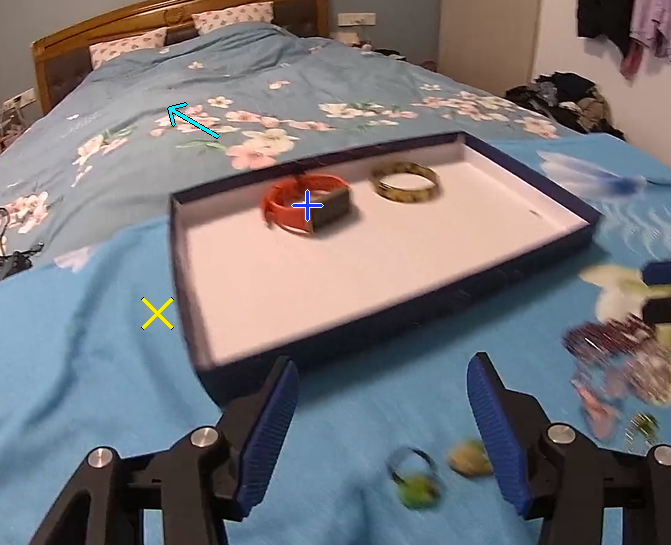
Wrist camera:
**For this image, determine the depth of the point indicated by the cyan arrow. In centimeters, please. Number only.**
74.5

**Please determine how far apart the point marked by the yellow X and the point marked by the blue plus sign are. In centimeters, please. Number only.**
12.8

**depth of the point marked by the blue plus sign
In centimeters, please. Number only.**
26.6

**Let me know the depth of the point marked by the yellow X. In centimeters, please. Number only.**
22.4

